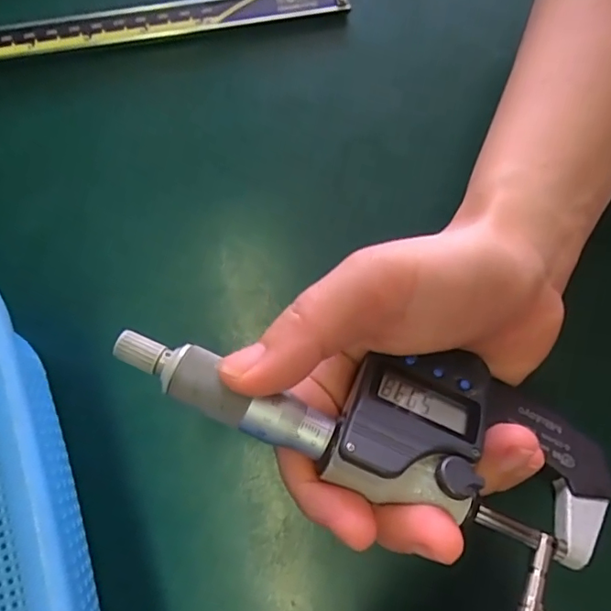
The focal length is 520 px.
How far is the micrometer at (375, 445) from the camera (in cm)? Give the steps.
Endpoints: (121, 331), (610, 496)
Real span ≈ 16.0 cm
Span in the image = √((610 - 121)² + (496 - 331)²) = 516 px
Depth = focal length × real span / span in the image = 520 × 16.0 / 516 = 16.1 cm
